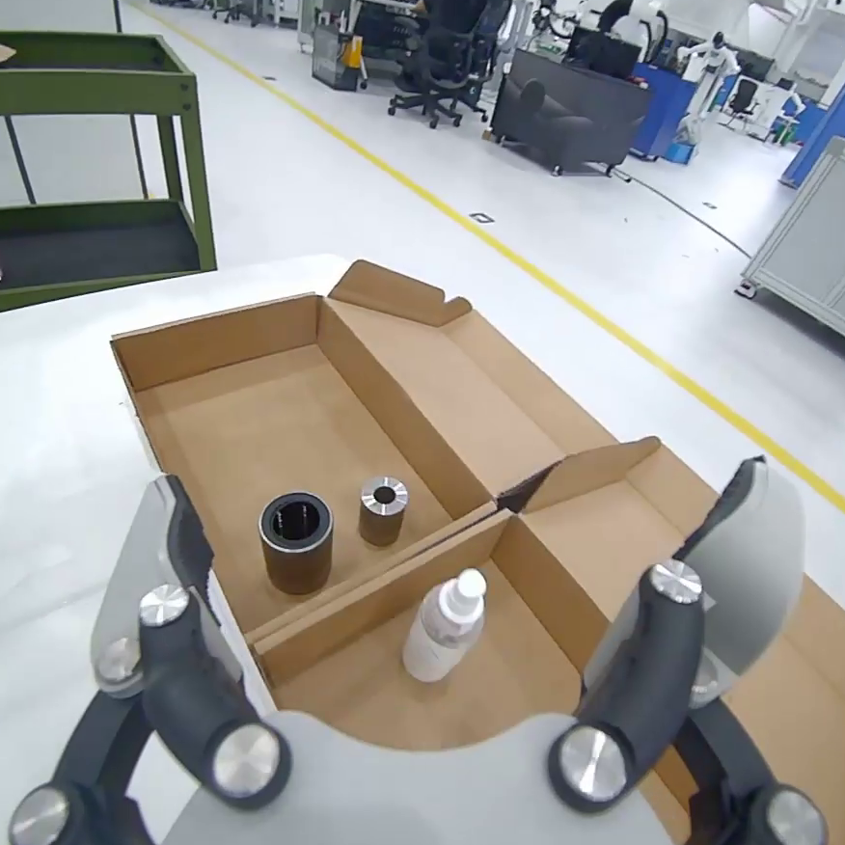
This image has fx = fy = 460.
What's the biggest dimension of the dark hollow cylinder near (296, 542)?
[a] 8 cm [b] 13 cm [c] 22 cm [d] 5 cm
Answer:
a
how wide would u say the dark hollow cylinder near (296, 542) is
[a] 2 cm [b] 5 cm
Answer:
b
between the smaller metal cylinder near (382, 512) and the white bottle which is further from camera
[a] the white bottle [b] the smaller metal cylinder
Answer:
b
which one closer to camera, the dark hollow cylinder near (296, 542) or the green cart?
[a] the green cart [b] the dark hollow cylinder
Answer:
b
